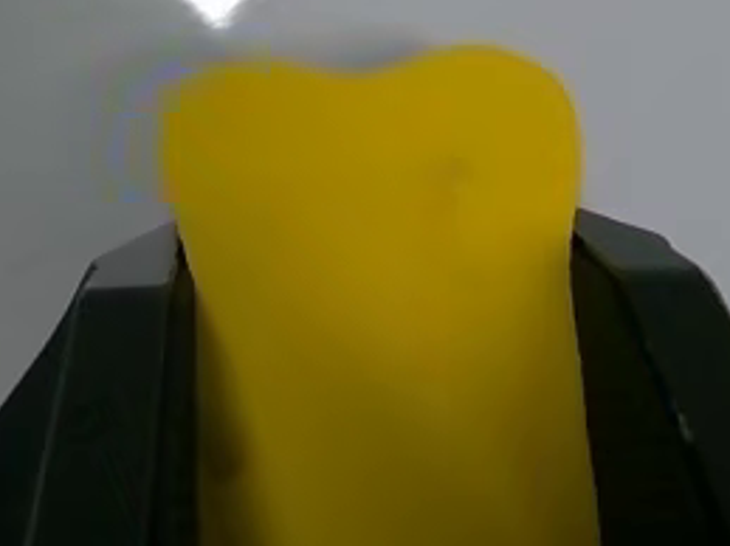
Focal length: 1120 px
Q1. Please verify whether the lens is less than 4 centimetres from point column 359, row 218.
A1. no

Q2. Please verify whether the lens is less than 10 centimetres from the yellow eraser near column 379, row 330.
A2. yes

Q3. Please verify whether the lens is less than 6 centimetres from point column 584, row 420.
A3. no

